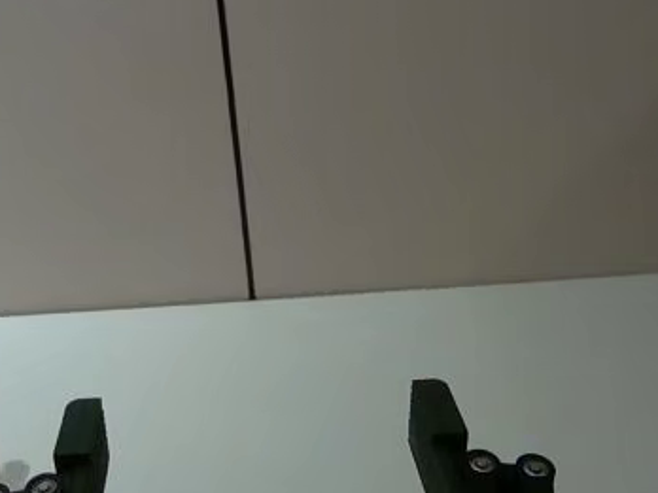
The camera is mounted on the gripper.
(1) How far off is the spot at x=329, y=301 from whoever took this picture? Roughly is fine.
Solution: 21 in
(2) How much distance separates the camera from the spot at x=297, y=84? Roughly is fine.
Solution: 17 in
(3) Please determine how far apart the spot at x=297, y=84 and the spot at x=554, y=418 are. Roughly is fine.
Solution: 9 in
(4) How far back from the lens is the spot at x=430, y=46? Roughly is fine.
Solution: 17 in
(5) Estimate how far the spot at x=430, y=46 lies from the spot at x=638, y=448 in the physical scene. Roughly is fine.
Solution: 10 in
(6) Give the depth of the spot at x=488, y=84 relative to the camera. Roughly is fine.
Solution: 18 in
(7) depth from camera for the spot at x=554, y=418
Roughly is fine.
Solution: 17 in
(8) What's the range from the camera to the spot at x=638, y=448? Roughly is fine.
Solution: 17 in
